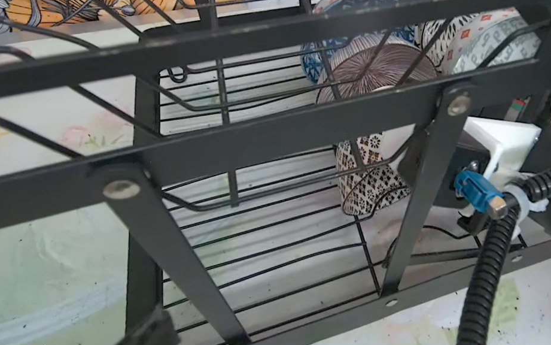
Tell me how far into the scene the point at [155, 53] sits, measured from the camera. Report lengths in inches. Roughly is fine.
around 4in
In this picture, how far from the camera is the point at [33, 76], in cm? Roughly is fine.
around 10cm
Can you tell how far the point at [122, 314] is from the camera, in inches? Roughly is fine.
around 14in
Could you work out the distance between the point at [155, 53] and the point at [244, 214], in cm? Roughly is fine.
around 28cm
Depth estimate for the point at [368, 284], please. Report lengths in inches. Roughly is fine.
around 13in
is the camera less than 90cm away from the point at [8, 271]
yes
